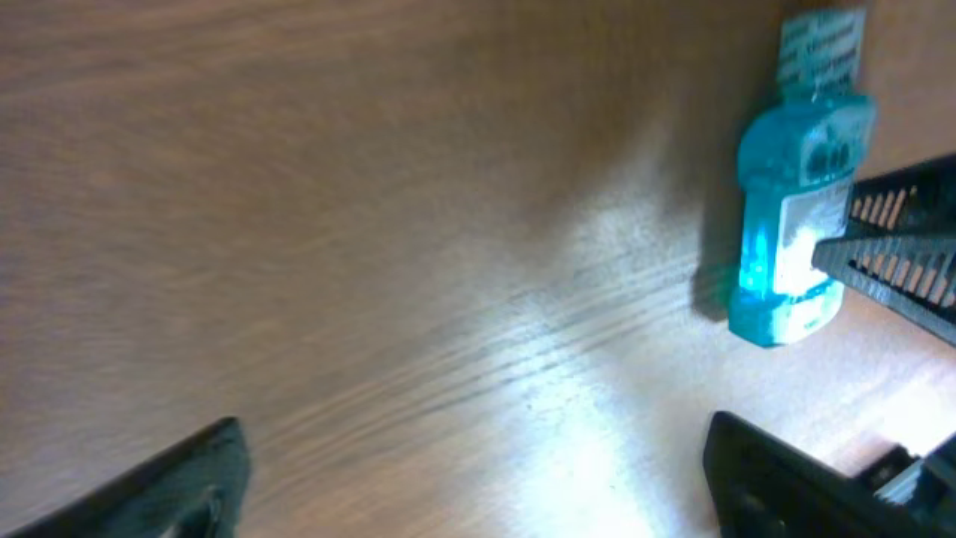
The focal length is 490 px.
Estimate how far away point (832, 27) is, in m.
0.236
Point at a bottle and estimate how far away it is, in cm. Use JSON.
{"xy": [804, 144], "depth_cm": 23.6}
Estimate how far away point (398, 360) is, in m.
0.212
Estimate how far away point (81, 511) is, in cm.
6.1
